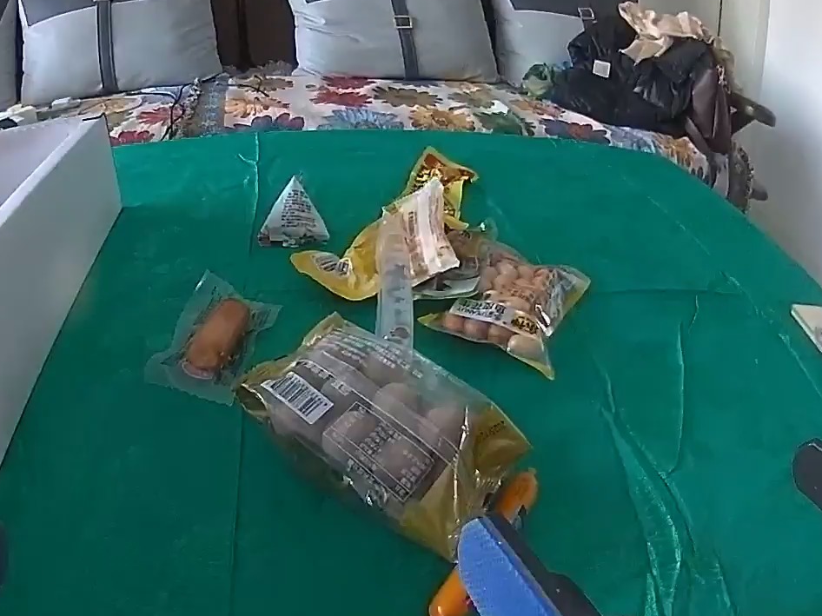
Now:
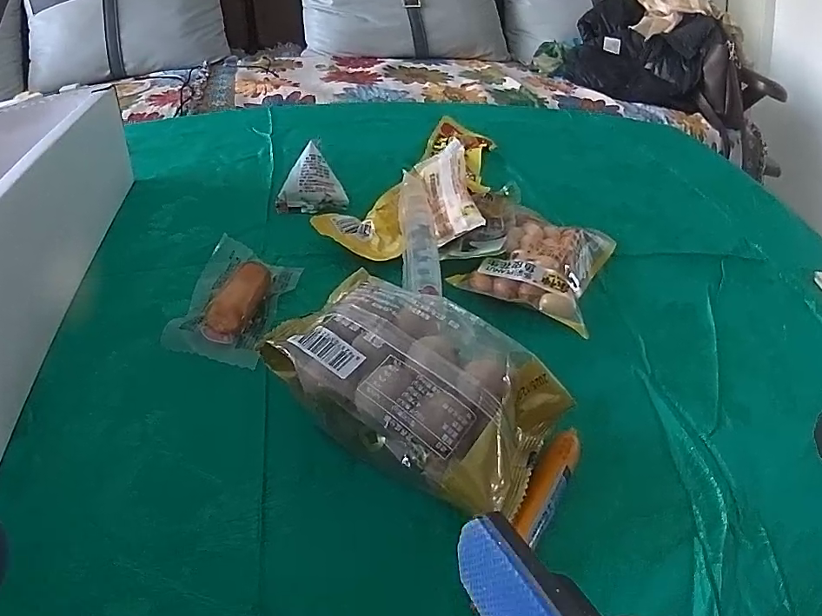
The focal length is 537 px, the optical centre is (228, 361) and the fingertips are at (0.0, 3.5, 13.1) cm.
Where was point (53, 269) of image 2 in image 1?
[43, 300]
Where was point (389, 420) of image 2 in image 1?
[352, 464]
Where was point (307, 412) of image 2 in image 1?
[278, 451]
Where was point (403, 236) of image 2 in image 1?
[379, 275]
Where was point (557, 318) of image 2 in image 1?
[524, 360]
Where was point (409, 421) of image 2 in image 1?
[371, 465]
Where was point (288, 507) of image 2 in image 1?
[258, 540]
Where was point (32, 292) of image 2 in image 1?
[24, 323]
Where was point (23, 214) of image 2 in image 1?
[14, 249]
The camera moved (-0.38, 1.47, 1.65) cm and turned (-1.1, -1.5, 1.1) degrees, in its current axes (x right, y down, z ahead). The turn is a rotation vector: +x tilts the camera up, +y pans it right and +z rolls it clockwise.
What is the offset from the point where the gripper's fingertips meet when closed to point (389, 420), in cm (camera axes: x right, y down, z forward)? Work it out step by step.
Same point in image 1: (352, 464)
Lens distortion: small
With the camera's turn undone = (352, 464) rotated by (1.1, 1.5, -1.1) degrees = (368, 451)
Disparity in y = 451 - 420 = 31 px
Pixels from centre = 451 - 361 = 90 px
Depth = (focal length · move down - pixels from centre · move ahead) / disparity = (537 · 1.47 - 90 · 1.65) / 31 = (789.39 - 148.5) / 31 = 640.89 / 31 = 20.7 cm
Right of the camera ≈ 6.4 cm
Down from the camera ≈ 2.4 cm
From the fingertips = (right, down, depth) - fingertips = (6.4, 2.4, 20.7) - (0.0, 3.5, 13.1) = (6.4, -1.1, 7.6) cm
Is that point where the fingertips would close? no
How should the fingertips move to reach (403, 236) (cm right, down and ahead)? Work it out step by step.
Same point in image 1: (379, 275)
Lens distortion: too large to triangulate
Depth by eye ≈ 33.0 cm
Right of the camera ≈ 11.4 cm
Down from the camera ≈ -8.1 cm
From the fingertips = (right, down, depth) - fingertips = (11.4, -8.1, 33.0) - (0.0, 3.5, 13.1) = (11.4, -11.6, 19.9) cm
Is that point where the fingertips would close? no
